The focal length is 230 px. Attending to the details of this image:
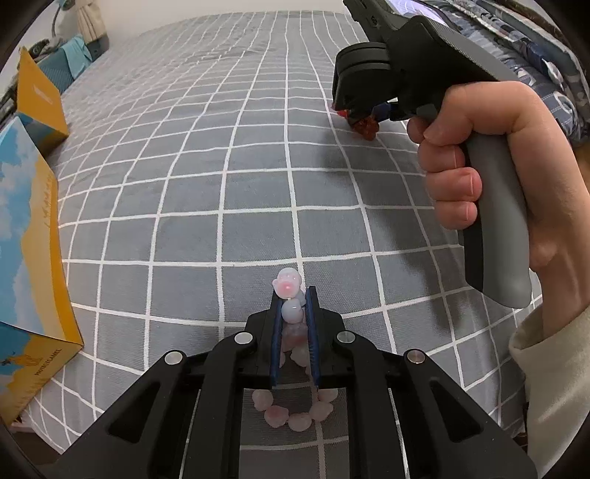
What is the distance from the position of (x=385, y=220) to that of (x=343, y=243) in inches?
1.56

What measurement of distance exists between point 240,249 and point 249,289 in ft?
0.084

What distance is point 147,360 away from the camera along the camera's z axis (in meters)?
0.100

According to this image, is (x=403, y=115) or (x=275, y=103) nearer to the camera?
(x=403, y=115)

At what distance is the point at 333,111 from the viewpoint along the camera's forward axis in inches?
9.05

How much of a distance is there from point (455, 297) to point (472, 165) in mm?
96

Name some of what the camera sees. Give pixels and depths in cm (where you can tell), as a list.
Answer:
- pale pink round-bead bracelet (292,369)
- blue-and-yellow printed cardboard box (33,258)
- grey checked bedspread (221,184): 15.9 cm

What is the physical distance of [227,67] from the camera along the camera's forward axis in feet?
1.037

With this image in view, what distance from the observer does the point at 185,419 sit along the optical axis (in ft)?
0.155

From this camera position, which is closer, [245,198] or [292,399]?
[292,399]

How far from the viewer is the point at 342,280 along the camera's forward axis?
13.2cm

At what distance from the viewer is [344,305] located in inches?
4.92

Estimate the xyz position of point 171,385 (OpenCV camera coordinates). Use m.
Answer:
(-0.035, 0.041, 0.049)

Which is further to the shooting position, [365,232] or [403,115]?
[403,115]

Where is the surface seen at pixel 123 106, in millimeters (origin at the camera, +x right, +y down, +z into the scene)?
(-283, -227, 246)

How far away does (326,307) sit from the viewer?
0.124 m

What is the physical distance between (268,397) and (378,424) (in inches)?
2.93

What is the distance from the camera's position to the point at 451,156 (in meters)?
0.088
